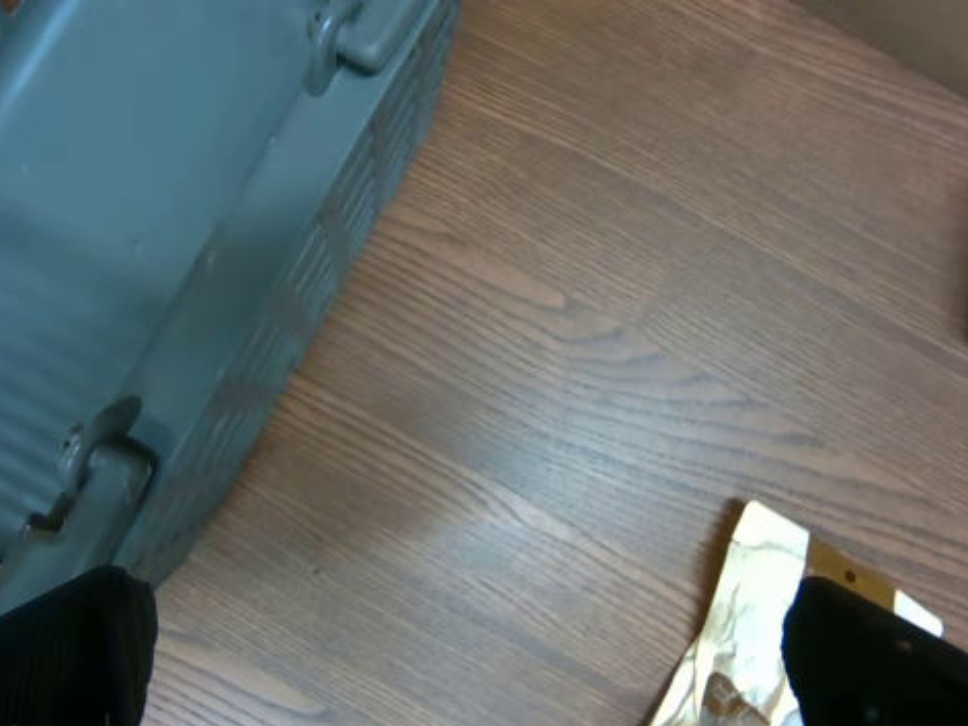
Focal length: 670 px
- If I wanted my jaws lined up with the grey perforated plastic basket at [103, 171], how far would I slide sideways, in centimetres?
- Probably 21.9 centimetres to the left.
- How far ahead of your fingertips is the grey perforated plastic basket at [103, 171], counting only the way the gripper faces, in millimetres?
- 342 millimetres or so.
